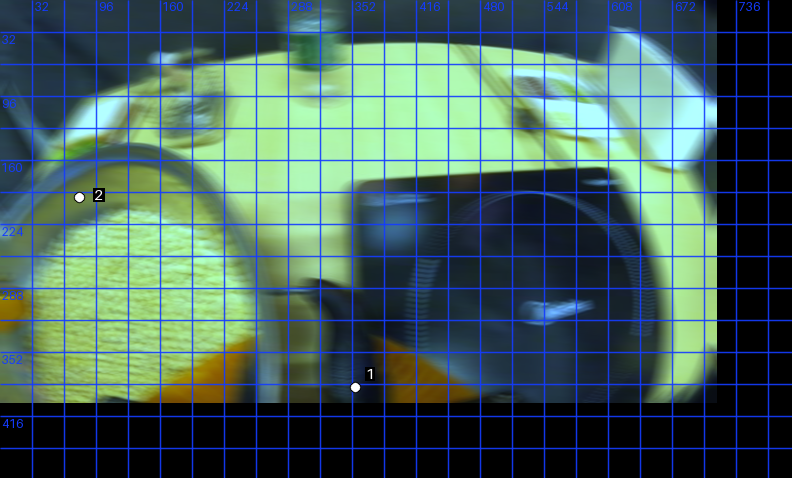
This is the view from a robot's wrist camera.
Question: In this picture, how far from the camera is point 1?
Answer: 92 millimetres.

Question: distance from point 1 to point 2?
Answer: 233 millimetres.

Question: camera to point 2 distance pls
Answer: 160 millimetres.

